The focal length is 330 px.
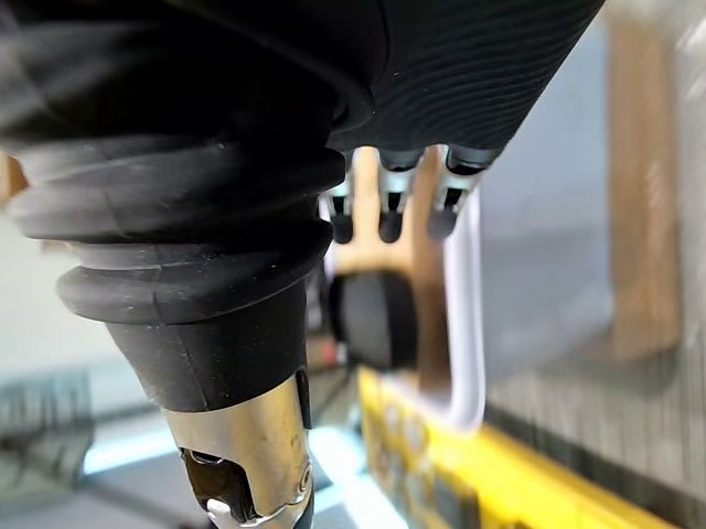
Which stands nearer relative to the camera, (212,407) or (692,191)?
(212,407)

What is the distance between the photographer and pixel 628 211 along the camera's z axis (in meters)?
0.555

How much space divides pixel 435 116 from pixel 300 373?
7.5 centimetres

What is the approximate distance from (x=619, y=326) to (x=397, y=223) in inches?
25.33

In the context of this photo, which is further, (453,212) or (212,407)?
(453,212)

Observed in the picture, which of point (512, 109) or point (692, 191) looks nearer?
point (512, 109)

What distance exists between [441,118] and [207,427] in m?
0.096

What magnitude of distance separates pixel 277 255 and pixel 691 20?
736mm

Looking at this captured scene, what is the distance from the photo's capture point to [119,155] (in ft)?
0.161

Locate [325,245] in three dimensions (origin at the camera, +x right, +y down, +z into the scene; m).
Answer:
(-0.004, -0.007, 0.074)

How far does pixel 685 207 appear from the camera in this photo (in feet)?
1.632

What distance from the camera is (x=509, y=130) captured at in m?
0.093

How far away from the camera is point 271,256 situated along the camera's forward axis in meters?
0.063

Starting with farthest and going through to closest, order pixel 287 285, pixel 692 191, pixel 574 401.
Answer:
pixel 574 401 → pixel 692 191 → pixel 287 285

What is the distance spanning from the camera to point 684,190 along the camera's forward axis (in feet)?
1.623

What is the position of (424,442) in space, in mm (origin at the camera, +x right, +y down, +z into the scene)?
(188, 392, 794)

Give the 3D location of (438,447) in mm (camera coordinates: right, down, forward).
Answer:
(210, 383, 751)

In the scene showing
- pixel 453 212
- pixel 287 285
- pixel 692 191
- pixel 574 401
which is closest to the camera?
pixel 287 285

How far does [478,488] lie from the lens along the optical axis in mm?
660

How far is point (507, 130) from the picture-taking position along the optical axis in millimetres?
93

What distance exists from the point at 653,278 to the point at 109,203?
732 mm

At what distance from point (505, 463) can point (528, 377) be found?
21.3 centimetres

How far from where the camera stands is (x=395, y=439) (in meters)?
0.891
